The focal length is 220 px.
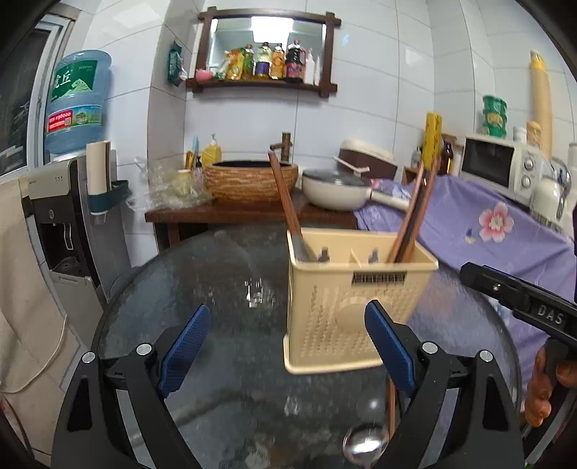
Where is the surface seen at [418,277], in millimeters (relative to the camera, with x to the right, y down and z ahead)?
(120, 32, 178)

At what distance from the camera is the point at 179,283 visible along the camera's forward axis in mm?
372

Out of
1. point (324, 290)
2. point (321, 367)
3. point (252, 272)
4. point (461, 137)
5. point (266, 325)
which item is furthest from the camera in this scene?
point (461, 137)

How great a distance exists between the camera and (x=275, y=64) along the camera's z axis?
2.669ft

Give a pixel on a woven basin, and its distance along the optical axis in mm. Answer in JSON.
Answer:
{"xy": [250, 178], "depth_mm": 721}

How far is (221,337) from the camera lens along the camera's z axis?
0.906ft

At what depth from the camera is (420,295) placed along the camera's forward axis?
19.0 cm

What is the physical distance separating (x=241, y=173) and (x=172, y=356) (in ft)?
2.32

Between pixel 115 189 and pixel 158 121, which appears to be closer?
pixel 115 189

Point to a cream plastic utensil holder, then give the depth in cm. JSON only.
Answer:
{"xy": [355, 296], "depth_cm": 18.1}

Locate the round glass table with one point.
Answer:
[216,274]

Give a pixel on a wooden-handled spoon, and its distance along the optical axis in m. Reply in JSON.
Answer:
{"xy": [286, 206], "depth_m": 0.208}

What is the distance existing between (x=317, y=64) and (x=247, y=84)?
38.6 cm

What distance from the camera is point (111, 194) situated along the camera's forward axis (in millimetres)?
541

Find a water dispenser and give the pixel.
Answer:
[61,202]

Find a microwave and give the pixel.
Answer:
[501,165]

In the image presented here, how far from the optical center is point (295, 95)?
967mm

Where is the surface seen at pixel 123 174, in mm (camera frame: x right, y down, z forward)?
(-650, -270, 666)

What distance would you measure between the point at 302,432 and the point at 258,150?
45.11 inches

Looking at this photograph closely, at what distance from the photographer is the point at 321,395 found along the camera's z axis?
0.21 m

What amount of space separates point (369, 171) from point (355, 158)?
9.2 centimetres

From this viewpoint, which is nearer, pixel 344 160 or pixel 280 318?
pixel 280 318

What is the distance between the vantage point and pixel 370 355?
0.23 meters
